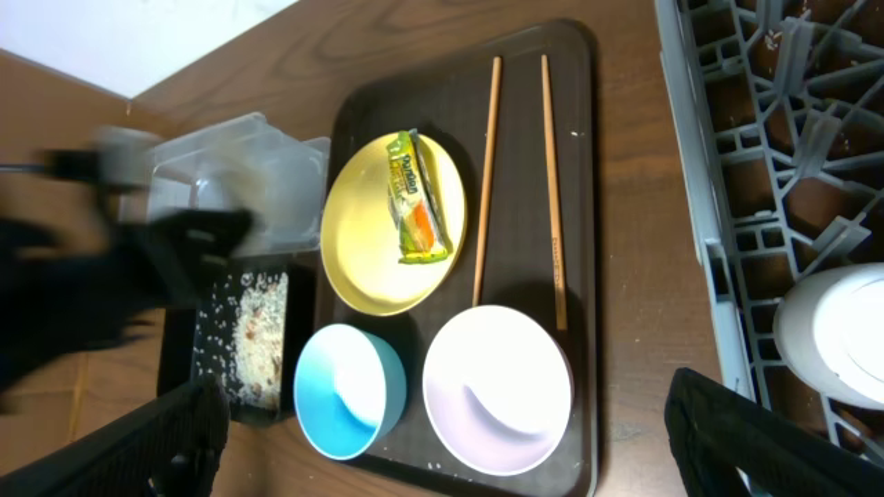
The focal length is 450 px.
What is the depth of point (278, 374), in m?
0.52
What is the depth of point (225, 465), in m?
0.56
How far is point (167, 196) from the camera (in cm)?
65.9
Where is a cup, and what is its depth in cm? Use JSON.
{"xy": [351, 391], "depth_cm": 45.6}
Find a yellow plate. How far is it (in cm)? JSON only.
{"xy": [381, 287], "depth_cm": 45.7}
